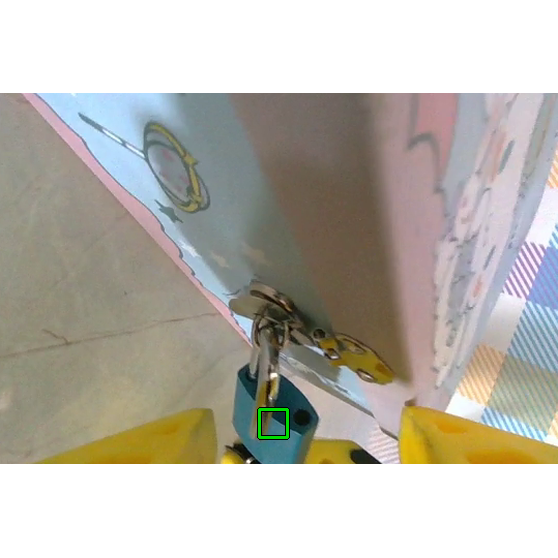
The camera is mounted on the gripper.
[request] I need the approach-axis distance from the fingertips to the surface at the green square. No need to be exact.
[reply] That'd be 1 cm.
